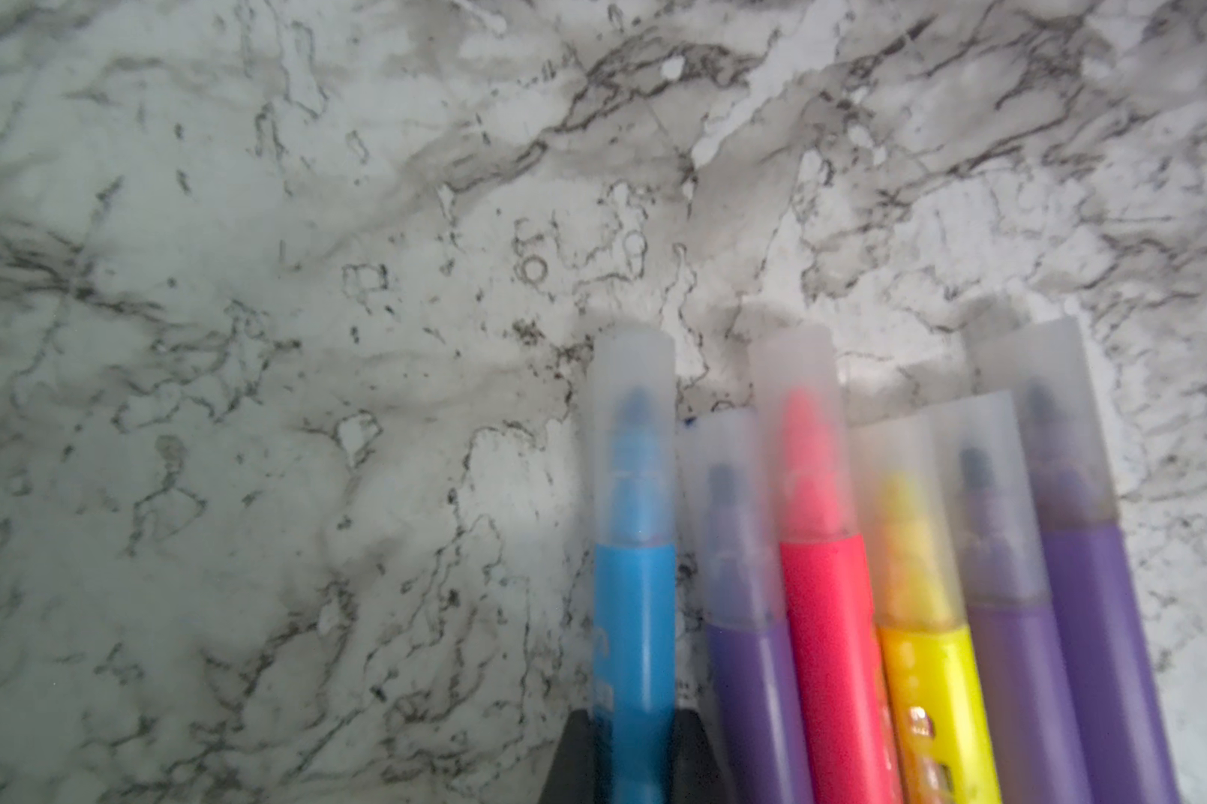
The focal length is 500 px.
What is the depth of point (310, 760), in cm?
9.6
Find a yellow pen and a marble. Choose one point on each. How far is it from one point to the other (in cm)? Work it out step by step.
Yellow pen: pixel (938, 709), depth ≈ 8.8 cm
Marble: pixel (292, 227), depth ≈ 9.7 cm
Gap in the image plane ≈ 14.6 cm
Depth gap = 9.7 − 8.8 = 0.9 cm
Straight-line distance = √(gap in the image plane² + depth gap²) = √(14.6² + 0.9²) = 14.6 cm
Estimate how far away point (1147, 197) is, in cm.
10.4
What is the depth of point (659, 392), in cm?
9.7
